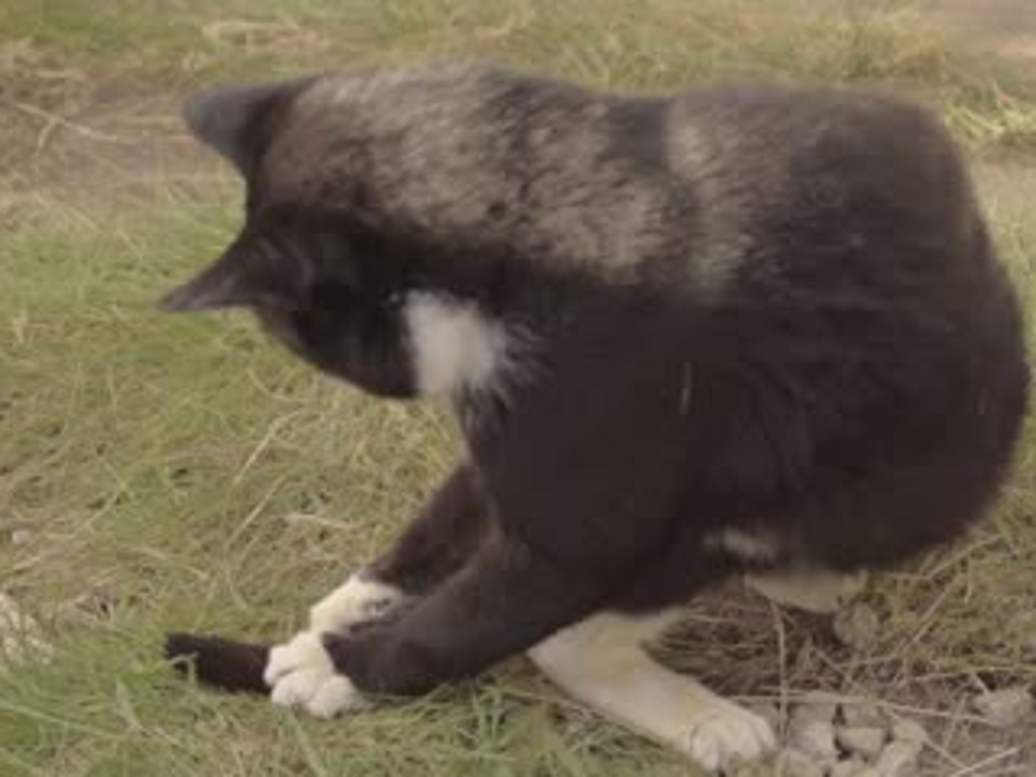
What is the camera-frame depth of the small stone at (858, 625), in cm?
224.4
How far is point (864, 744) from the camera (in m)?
2.10
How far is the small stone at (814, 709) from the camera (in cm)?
215.2
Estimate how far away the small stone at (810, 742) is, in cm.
210.4
